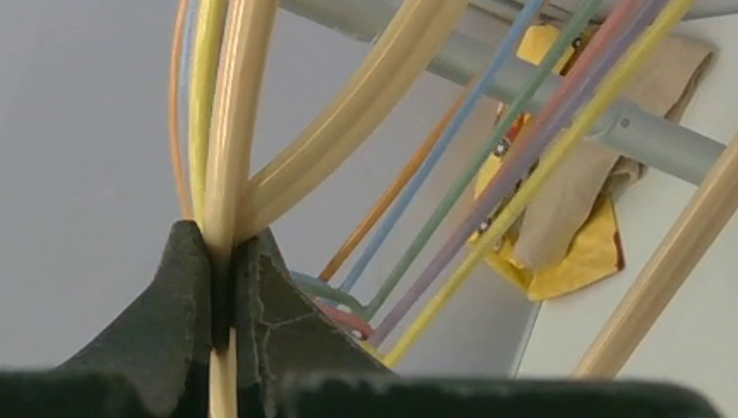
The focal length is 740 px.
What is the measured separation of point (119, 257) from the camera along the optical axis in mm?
718

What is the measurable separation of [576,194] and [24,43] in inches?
21.45

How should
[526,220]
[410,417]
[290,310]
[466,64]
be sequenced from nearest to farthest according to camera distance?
[410,417], [290,310], [466,64], [526,220]

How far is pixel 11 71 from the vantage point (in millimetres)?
654

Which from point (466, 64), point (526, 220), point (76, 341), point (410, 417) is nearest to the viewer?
point (410, 417)

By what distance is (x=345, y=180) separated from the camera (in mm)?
794

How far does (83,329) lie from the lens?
71.6 centimetres

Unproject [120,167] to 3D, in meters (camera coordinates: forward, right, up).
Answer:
(0.705, -0.246, 0.041)

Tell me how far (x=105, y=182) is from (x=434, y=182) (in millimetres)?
355

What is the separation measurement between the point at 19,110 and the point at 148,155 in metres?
0.132

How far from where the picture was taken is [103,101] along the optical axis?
0.690 m

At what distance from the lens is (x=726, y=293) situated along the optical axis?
612 millimetres

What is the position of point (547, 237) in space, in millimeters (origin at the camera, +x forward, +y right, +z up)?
(771, 169, -26)

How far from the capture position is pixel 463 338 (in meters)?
0.868

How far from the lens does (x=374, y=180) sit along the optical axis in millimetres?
806

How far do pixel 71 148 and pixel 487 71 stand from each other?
510 millimetres

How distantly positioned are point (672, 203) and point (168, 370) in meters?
0.670

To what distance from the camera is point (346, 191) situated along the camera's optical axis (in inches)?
31.34

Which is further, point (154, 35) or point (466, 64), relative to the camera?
point (154, 35)

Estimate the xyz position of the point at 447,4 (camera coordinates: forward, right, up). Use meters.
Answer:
(0.111, 0.011, 0.030)

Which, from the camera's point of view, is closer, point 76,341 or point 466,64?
point 466,64

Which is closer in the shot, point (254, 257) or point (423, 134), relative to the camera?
point (254, 257)

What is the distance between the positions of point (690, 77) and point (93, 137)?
54.7 centimetres
